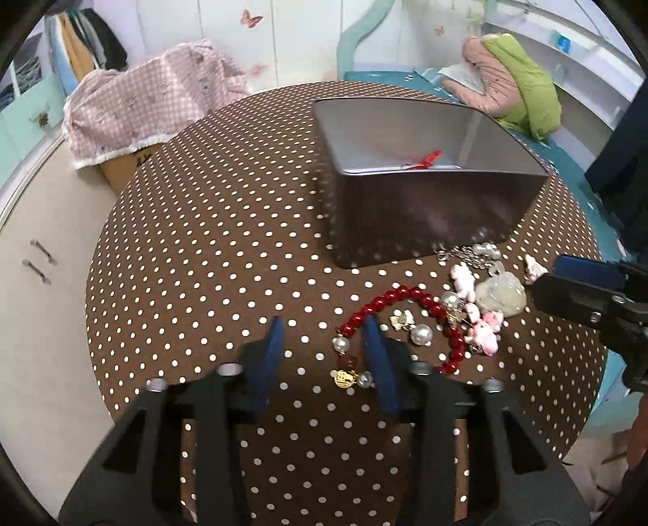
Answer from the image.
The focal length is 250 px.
I want to know how far the grey metal box @ (429, 211) is from the camera. (Unit: inches) A rough figure will do. Answer in JSON.
Answer:
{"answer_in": 5}
Could you tell me how far apart the grey metal box @ (429, 211) and the round brown polka-dot table @ (203, 251) really are? (Unit: inches) A rough figure will do. Answer in JSON.
Answer:
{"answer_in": 6}
Depth of the round brown polka-dot table @ (203, 251) from the viewer? (Unit: inches) A rough figure will do. Answer in JSON.
Answer:
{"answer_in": 6}
Please tell me the depth of the pale jade pendant @ (502, 293) as seen from the camera. (Unit: inches) A rough figure will do. Answer in JSON.
Answer:
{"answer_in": 5}
